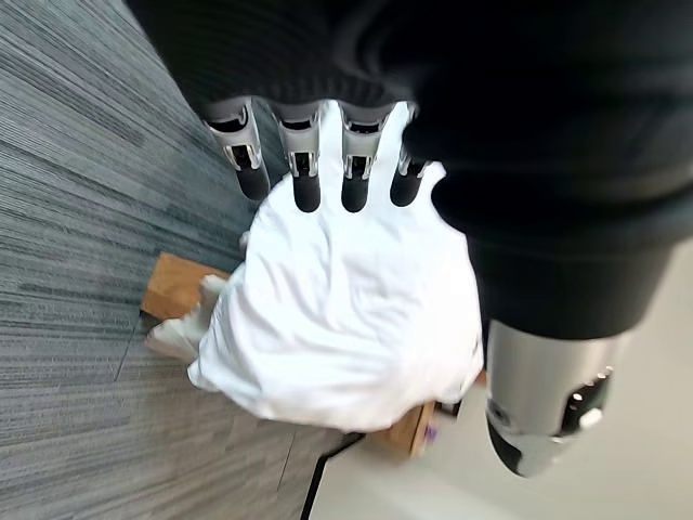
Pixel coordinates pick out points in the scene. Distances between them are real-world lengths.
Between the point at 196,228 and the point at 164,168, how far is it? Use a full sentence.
The distance of the point at 164,168 from the point at 196,228 is about 0.152 metres.
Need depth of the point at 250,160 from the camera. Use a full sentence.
The camera is separated from the point at 250,160 by 0.148 metres.
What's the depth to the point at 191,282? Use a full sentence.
From the viewpoint of this photo, the point at 191,282 is 0.705 metres away.
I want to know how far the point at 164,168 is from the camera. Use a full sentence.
The point at 164,168 has a depth from the camera of 0.723 metres.
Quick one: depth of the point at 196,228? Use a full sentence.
In camera coordinates, the point at 196,228 has a depth of 0.826 metres.
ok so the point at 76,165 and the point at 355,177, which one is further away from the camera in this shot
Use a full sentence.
Of the point at 76,165 and the point at 355,177, the one sitting further away is the point at 76,165.
